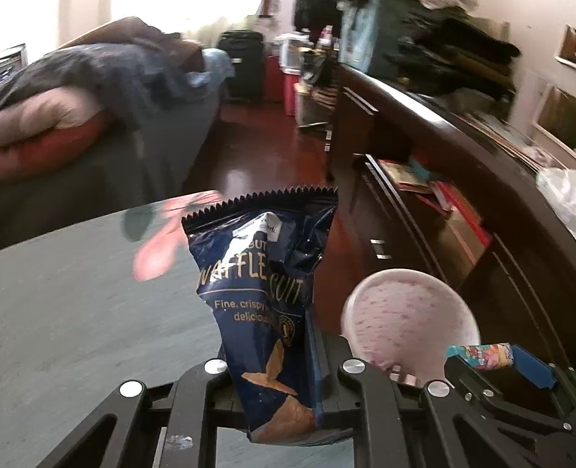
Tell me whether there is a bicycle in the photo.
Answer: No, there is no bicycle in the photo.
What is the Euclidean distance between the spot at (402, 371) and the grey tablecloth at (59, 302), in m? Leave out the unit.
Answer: 0.604
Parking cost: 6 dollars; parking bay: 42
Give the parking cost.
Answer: 6 dollars
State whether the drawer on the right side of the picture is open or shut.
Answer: Open
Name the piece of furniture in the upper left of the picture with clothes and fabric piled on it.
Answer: A sofa
